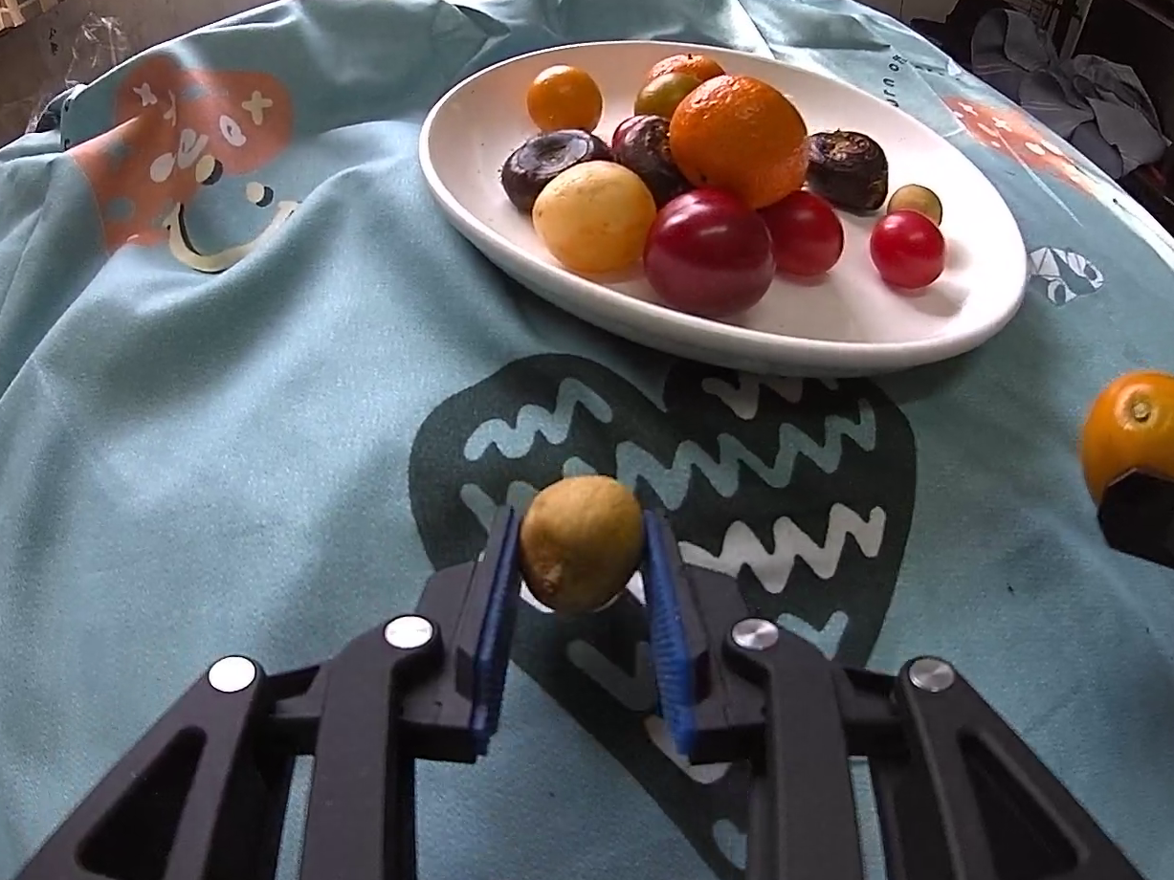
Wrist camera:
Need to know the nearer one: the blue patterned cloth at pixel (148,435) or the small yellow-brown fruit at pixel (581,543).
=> the small yellow-brown fruit
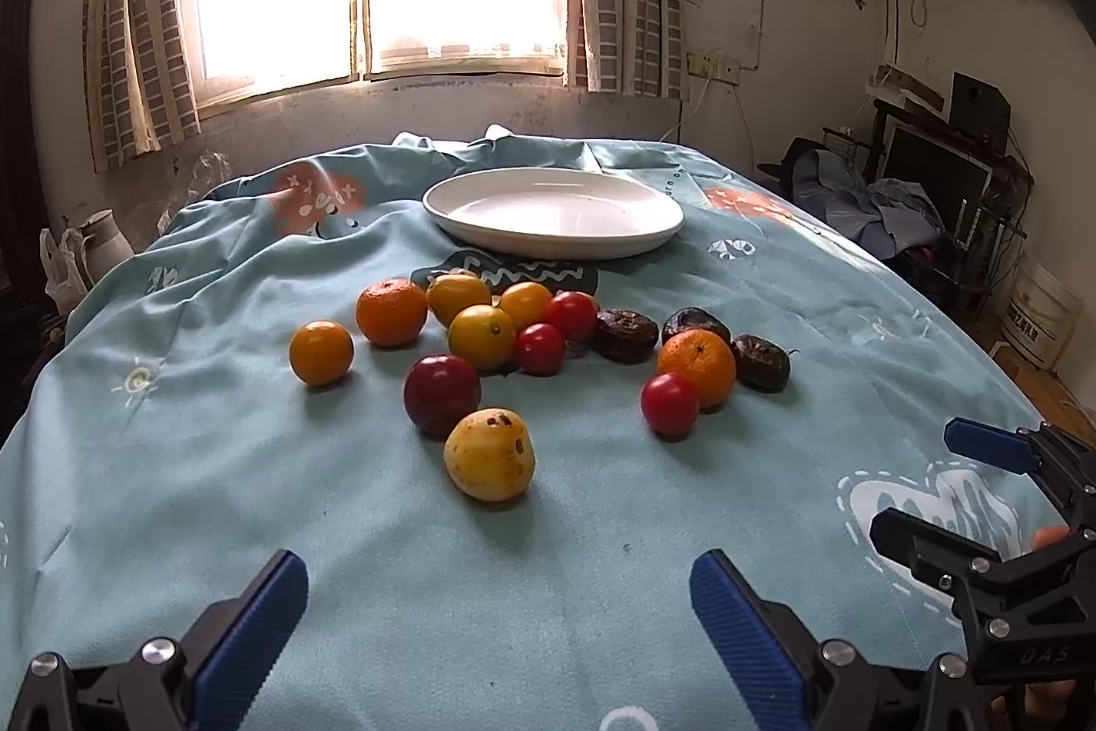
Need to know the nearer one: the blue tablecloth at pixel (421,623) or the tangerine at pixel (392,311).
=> the blue tablecloth
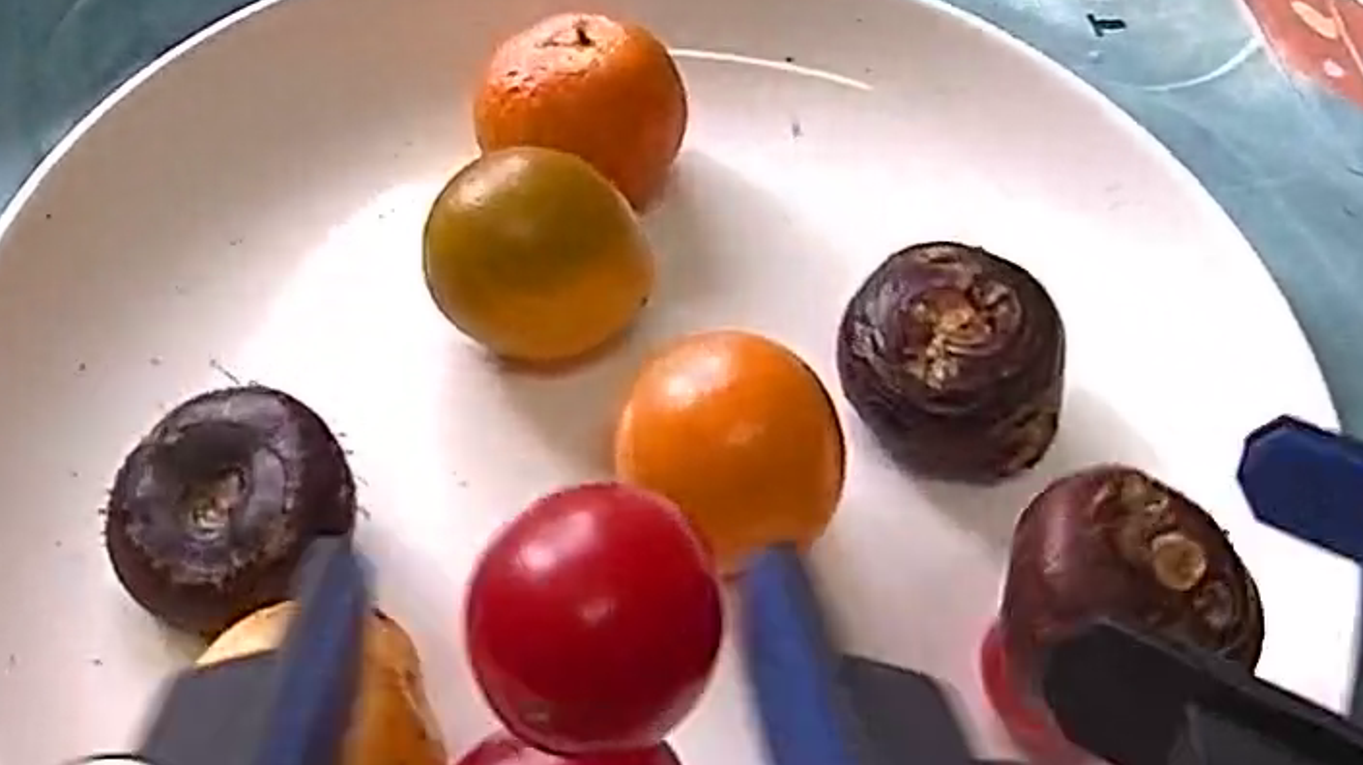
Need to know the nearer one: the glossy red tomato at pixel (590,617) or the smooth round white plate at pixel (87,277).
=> the glossy red tomato
